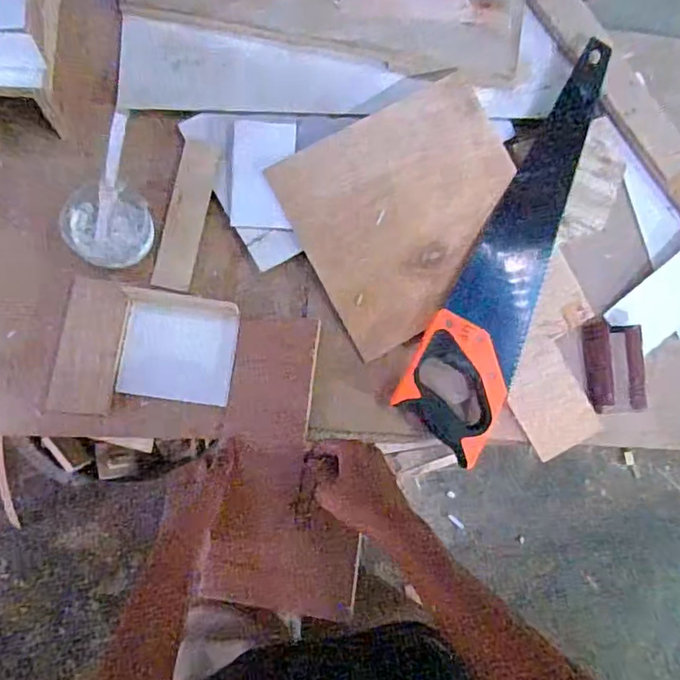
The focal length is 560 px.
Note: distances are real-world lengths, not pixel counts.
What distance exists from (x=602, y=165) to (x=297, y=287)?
40.5cm

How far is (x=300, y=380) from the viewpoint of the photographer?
63.1 cm

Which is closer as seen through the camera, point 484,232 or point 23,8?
point 23,8

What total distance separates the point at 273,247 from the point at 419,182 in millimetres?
184

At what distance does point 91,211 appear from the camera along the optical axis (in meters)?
0.619

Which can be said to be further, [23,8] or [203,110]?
[203,110]

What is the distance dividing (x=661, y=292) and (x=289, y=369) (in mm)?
473

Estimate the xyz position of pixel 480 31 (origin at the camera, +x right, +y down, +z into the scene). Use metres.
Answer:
(0.165, -0.360, 0.658)

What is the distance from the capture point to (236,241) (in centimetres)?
64.8

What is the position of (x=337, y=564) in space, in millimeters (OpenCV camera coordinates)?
(-3, 234, 580)

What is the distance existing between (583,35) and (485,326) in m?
0.377

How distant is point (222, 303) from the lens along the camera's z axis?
0.632 meters

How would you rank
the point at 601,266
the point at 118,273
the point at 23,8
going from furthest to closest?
1. the point at 601,266
2. the point at 118,273
3. the point at 23,8

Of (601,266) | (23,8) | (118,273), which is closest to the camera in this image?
(23,8)

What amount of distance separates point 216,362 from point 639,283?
0.528 meters

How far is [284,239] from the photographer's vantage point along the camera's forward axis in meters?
0.648

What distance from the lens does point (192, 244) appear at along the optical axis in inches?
25.23

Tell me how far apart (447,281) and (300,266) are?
16.9 centimetres

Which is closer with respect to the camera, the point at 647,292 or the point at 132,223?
the point at 132,223

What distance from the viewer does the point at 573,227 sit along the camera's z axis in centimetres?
68.2

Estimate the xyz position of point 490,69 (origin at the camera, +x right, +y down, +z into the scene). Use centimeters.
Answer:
(17.6, -31.7, 65.9)

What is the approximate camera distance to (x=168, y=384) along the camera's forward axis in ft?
2.018

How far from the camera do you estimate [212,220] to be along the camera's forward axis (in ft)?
2.116
